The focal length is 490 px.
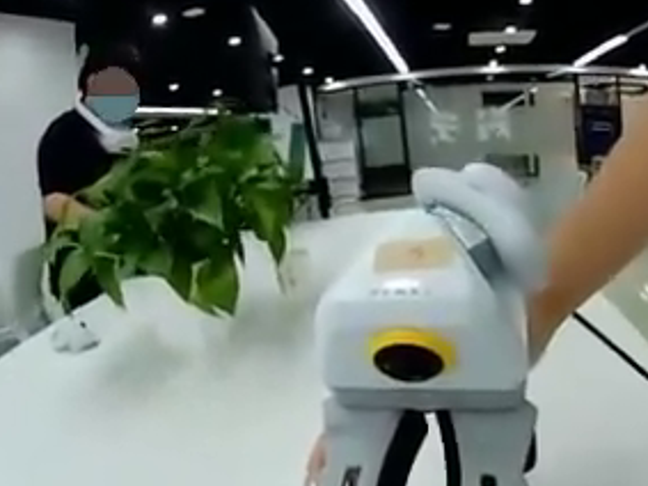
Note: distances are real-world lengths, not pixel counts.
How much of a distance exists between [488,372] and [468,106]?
19.514ft

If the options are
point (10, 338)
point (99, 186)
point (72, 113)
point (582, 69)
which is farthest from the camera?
point (582, 69)

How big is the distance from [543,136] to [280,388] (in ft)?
19.124

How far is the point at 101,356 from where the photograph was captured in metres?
0.753

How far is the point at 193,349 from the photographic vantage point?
705 mm

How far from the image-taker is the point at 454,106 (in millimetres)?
5632

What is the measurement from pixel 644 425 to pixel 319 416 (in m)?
0.308

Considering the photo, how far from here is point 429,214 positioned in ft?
0.596

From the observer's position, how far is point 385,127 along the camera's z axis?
5.793 m

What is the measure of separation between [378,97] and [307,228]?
4442 millimetres

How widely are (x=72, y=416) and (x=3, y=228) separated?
273.9cm

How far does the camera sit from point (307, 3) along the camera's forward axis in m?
4.262

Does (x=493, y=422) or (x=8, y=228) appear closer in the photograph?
(x=493, y=422)

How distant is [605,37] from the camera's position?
15.637 ft

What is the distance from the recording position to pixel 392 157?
579.0cm

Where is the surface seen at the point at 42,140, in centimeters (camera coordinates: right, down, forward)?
(-92.6, -38.2, 138.2)

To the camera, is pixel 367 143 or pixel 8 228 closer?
pixel 8 228

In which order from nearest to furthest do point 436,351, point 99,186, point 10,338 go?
1. point 436,351
2. point 99,186
3. point 10,338

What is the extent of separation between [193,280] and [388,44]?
17.535ft

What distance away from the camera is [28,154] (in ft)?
9.435

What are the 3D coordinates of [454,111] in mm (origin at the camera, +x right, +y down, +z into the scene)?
(1518, -1661, 5638)

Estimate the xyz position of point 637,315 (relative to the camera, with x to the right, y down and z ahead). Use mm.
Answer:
(1831, 348, 2392)

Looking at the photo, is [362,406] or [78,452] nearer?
[362,406]
